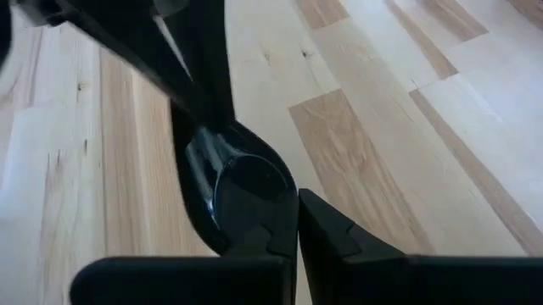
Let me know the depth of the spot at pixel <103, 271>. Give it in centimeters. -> 3.5 centimeters
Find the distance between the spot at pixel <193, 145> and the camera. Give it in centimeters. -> 12.4 centimeters
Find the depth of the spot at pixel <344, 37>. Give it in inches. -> 9.8 inches
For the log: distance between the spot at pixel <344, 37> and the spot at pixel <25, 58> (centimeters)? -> 36.5 centimeters
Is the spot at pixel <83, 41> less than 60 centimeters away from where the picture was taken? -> yes
